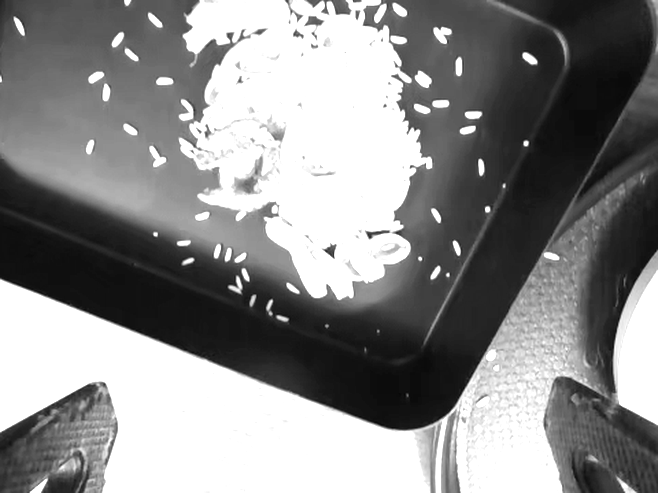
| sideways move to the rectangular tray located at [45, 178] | 14 cm left |
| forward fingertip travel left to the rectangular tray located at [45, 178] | 13 cm |
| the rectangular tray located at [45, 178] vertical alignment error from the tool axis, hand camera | 1 cm up |
